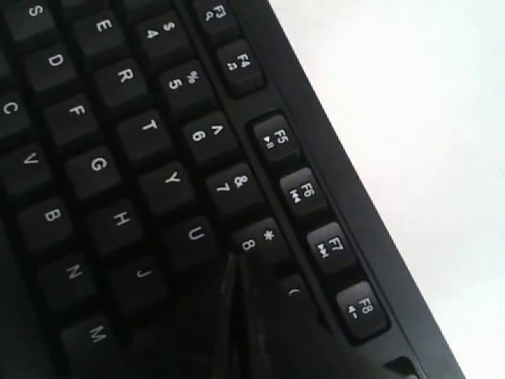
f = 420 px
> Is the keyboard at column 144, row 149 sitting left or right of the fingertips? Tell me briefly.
Hmm, left.
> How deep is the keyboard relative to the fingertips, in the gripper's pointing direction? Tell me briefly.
The keyboard: 2.5 cm.
